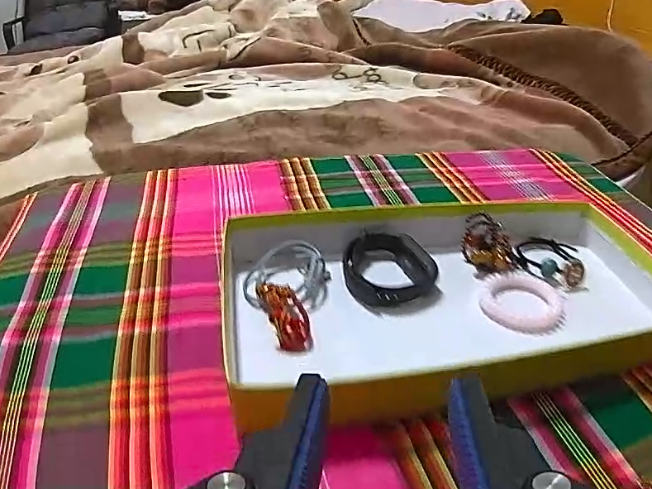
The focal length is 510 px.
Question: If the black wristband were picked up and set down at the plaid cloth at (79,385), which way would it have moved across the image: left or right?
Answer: Left

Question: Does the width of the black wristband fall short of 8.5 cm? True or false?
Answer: True

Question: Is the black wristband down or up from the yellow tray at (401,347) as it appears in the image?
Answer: Up

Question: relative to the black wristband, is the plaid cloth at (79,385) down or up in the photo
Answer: Down

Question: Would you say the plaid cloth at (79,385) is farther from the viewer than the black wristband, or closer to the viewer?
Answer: Closer

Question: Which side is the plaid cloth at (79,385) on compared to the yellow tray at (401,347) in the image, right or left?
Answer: Left

